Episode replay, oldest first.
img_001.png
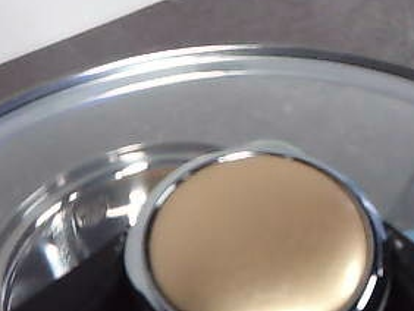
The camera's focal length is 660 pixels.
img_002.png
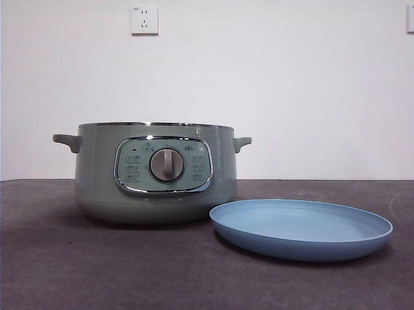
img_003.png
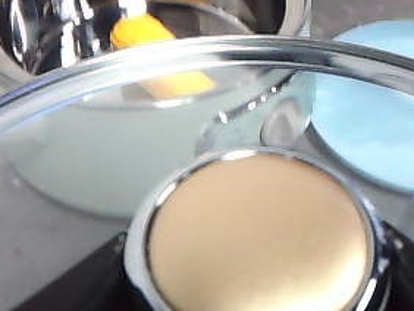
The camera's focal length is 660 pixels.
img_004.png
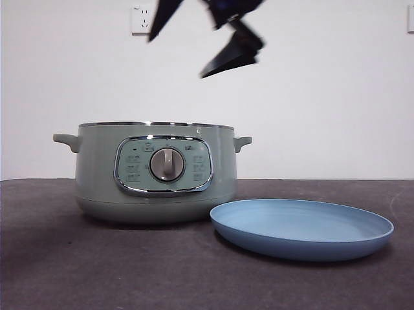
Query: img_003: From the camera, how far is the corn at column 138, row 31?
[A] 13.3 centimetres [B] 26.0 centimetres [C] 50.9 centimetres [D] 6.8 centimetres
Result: [C]
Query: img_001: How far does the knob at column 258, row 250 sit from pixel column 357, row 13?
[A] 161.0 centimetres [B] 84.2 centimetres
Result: [B]
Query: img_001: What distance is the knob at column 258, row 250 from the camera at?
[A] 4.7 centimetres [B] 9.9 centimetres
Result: [B]
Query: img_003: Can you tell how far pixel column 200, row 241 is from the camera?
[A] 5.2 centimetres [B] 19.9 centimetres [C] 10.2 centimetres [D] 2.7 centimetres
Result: [C]
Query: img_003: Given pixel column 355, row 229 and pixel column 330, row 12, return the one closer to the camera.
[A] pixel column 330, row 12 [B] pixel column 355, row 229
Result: [B]
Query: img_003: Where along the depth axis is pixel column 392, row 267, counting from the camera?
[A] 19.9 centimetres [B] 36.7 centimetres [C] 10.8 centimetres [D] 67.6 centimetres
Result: [C]
